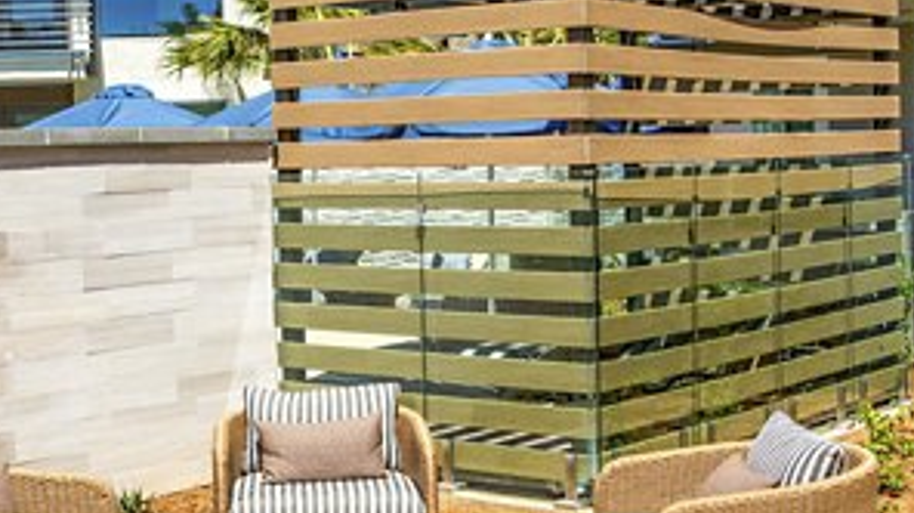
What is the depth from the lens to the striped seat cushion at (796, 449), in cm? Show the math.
Edge pixels: (761, 427), (842, 470)
Real size across the line of sight: about 34.5 cm
Apparent size = sqrt((842 - 761)^2 + (470 - 427)^2) = 92 px
Focal length: about 1570 px
Distance from the camera = focal length * real size / apparent size = 1570 * 34.5 / 92 = 588.8 cm
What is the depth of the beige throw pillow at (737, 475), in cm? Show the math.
Edge pixels: (699, 491), (774, 482)
Real size across the line of sight: about 28.7 cm
Apparent size = sqrt((774 - 699)^2 + (491 - 482)^2) = 76 px
Distance from the camera = focal length * real size / apparent size = 1570 * 28.7 / 76 = 592.9 cm
